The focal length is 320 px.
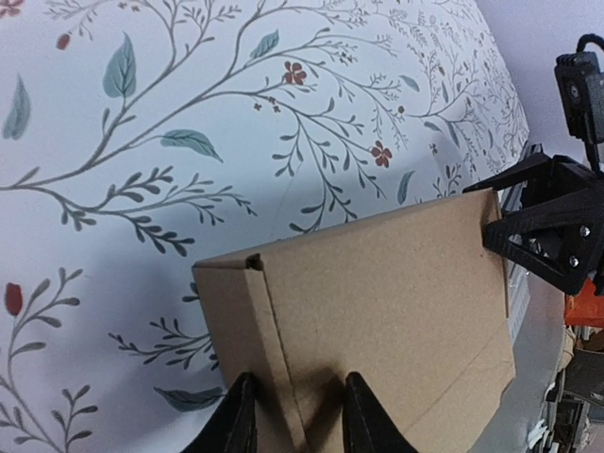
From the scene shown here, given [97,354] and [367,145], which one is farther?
[367,145]

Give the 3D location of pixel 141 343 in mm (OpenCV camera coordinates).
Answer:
(-59, 46, 104)

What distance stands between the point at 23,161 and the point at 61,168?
1.6 centimetres

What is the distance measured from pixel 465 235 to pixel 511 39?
55.1cm

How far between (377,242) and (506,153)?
360mm

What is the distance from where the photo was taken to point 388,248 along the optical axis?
0.11 meters

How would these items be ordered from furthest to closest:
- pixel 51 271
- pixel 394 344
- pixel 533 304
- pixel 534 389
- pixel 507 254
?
pixel 534 389 > pixel 533 304 > pixel 507 254 > pixel 394 344 > pixel 51 271

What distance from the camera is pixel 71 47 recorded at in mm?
94

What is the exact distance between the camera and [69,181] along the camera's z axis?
0.10 m

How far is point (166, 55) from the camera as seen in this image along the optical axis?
0.12m

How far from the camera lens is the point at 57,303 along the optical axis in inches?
3.47

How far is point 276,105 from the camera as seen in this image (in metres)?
0.15

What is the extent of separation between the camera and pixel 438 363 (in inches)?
5.16

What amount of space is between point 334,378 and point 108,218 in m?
0.10

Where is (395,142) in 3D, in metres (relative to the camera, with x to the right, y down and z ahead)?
(0.065, -0.052, 0.204)

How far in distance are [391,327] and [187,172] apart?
0.10 meters

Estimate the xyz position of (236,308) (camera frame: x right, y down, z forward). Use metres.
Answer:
(-0.018, 0.025, 0.088)

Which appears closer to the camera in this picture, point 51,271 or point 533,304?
point 51,271

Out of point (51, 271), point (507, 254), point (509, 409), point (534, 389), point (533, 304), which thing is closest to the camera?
point (51, 271)

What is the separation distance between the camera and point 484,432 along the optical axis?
0.893 feet

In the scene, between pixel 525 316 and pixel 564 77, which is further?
pixel 525 316

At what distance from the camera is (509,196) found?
13.24 inches

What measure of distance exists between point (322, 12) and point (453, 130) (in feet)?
0.52
